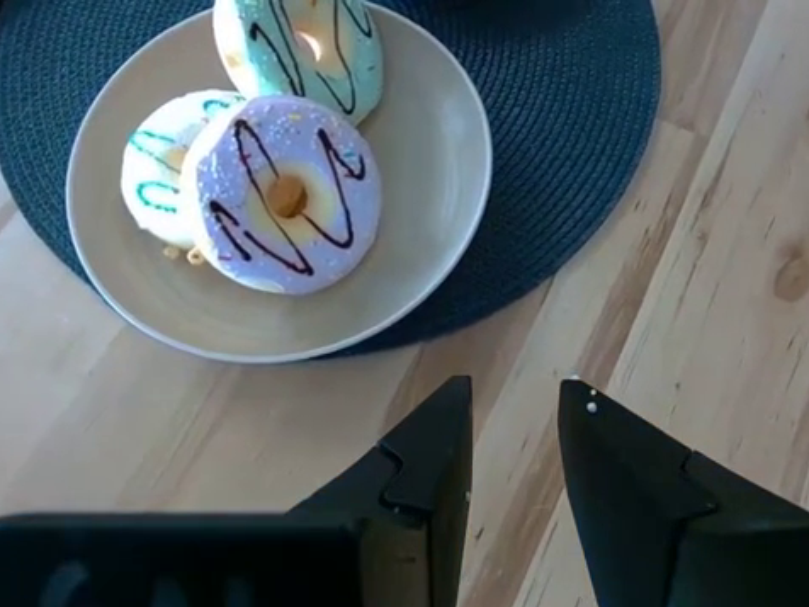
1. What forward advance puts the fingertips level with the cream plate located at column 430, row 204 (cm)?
18.2
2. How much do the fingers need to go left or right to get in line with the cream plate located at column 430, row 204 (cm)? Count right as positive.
-3.4
